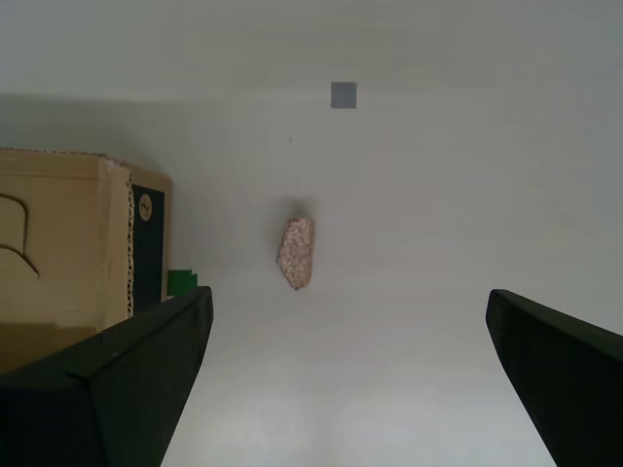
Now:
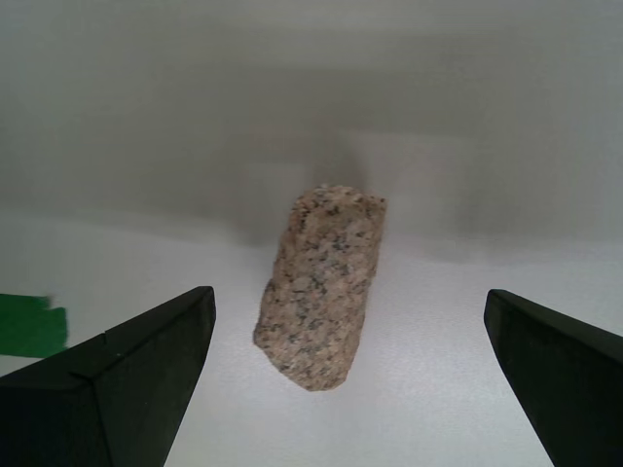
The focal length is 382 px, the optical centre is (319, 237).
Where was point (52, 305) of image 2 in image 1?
[192, 273]
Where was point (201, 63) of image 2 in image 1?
[253, 183]
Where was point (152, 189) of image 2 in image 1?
[235, 225]
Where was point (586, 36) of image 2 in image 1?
[371, 170]
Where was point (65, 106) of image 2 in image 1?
[205, 198]
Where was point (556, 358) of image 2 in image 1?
on the gripper
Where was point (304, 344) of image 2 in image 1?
[291, 263]
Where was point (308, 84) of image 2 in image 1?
[288, 188]
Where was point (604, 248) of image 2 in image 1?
[391, 235]
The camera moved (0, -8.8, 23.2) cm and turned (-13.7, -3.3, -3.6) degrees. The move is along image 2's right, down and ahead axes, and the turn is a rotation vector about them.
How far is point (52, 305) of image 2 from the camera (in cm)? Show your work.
Match in image 1: (192, 273)
Lens distortion: small
Corrected for the turn = (192, 273) rotated by (13.7, 3.3, 3.6) degrees = (216, 174)
Parallax in x = 216 - 52 = 164 px
Pixels from centre = 216 - 319 = -103 px
Depth = (focal length * move right - pixels from centre * move ahead) / parallax = (382 * 0 - (-103) * 23.2) / 164 = (0 - (-2389.6)) / 164 = 2389.6 / 164 = 14.6 cm
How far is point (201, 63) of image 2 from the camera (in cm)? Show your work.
Match in image 1: (253, 183)
Lens distortion: small
Corrected for the turn = (253, 183) rotated by (13.7, 3.3, 3.6) degrees = (279, 82)
Parallax in x = 279 - 201 = 78 px
Pixels from centre = 279 - 319 = -40 px
Depth = (focal length * move right - pixels from centre * move ahead) / parallax = (382 * 0 - (-40) * 23.2) / 78 = (0 - (-928)) / 78 = 928 / 78 = 11.9 cm
